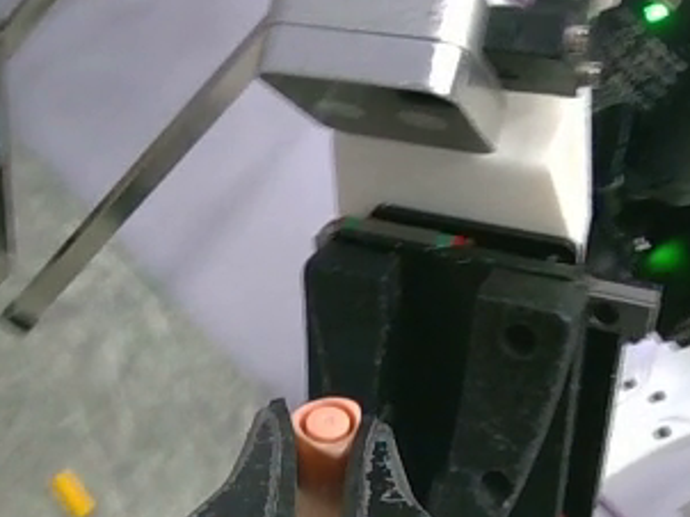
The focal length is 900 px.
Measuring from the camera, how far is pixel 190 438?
693 mm

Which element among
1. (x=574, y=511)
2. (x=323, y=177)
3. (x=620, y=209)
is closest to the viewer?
(x=574, y=511)

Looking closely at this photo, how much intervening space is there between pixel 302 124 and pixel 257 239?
0.115m

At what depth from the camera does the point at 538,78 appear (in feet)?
0.567

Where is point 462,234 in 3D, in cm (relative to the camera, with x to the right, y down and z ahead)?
(2.7, -0.5, 20.2)

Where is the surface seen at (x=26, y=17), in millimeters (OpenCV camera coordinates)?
(-260, -196, 756)

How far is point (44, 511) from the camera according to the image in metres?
0.527

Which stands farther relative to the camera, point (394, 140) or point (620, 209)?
point (620, 209)

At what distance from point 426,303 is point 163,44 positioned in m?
0.684

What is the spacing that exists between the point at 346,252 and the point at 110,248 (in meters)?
0.632

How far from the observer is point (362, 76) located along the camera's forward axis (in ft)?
0.540

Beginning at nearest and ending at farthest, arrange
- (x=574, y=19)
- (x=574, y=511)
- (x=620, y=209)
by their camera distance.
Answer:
1. (x=574, y=19)
2. (x=574, y=511)
3. (x=620, y=209)

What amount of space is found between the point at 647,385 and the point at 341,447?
44.5cm

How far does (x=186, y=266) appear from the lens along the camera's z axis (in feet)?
2.850

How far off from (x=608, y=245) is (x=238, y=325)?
0.646 m

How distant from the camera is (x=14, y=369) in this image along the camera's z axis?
59.8 centimetres

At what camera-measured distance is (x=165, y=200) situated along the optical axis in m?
0.859

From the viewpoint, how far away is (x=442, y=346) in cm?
20.2

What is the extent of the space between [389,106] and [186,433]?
55.9 cm

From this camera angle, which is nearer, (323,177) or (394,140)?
(394,140)

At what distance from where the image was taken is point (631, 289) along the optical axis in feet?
0.627

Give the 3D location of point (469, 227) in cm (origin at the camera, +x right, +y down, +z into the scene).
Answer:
(2.8, -0.7, 20.1)

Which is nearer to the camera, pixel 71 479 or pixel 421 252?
pixel 421 252
